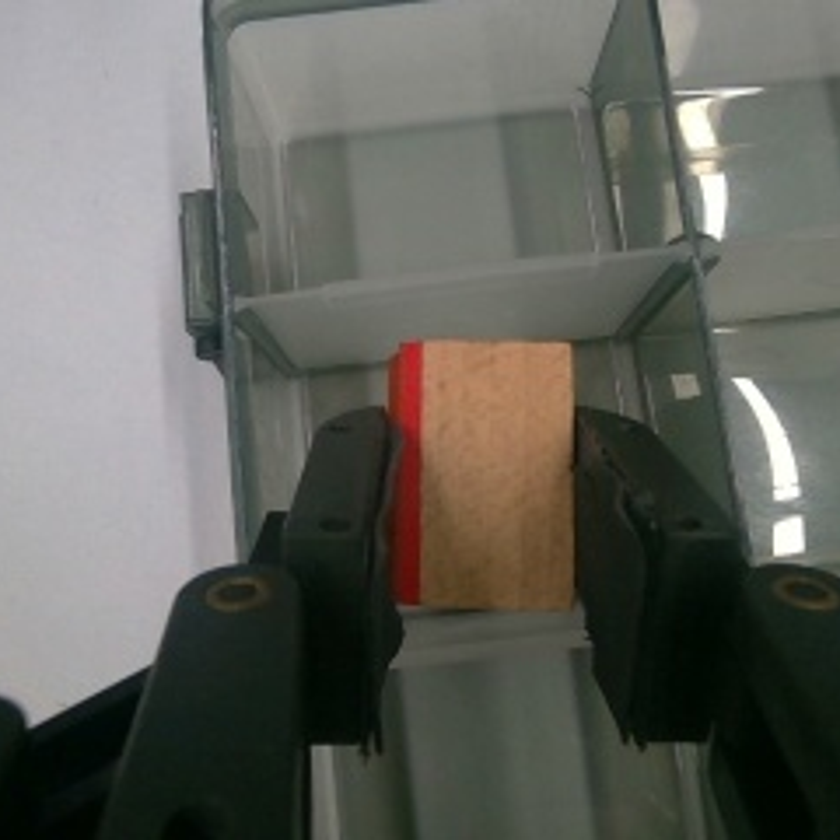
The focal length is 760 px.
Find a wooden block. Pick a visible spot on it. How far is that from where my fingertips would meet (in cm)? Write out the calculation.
Where the fingertips would meet: at (475, 464), depth ≈ 11.2 cm
Wooden block: at (481, 393), depth ≈ 8.7 cm
Forward = object depth − fingertip depth = 8.7 − 11.2 = -2.5 cm
Right of the fingertips ≈ -0.1 cm
Down from the fingertips ≈ -0.9 cm
Distance = √(forward² + right² + down²) = √((-2.5)² + (-0.1)² + (-0.9)²) = 2.7 cm
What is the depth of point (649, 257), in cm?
10.1
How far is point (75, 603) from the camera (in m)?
0.139
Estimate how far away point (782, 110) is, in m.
0.147
